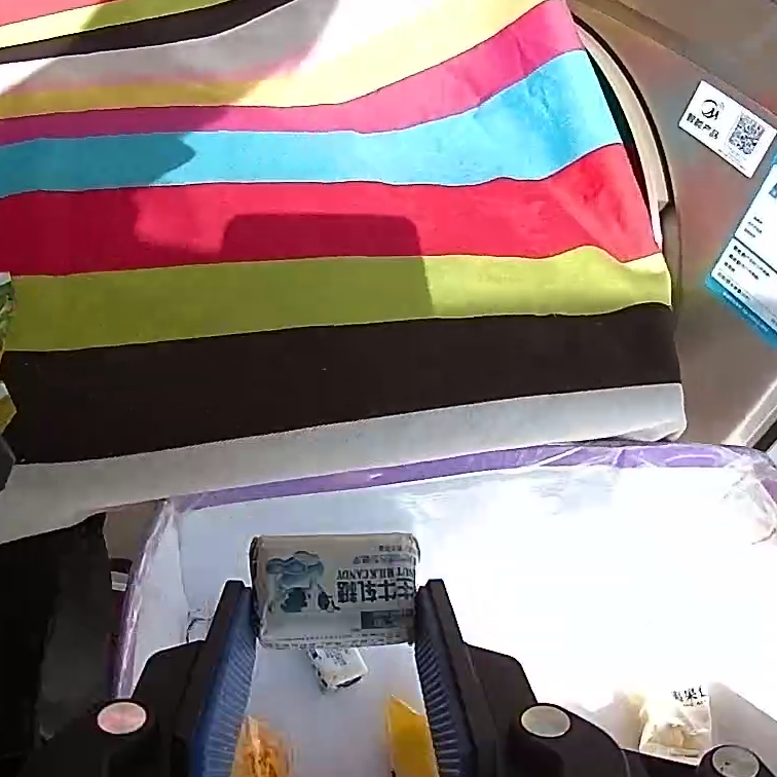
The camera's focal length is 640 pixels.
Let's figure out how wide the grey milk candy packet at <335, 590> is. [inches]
1 inch
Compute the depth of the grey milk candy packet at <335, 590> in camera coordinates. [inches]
4 inches
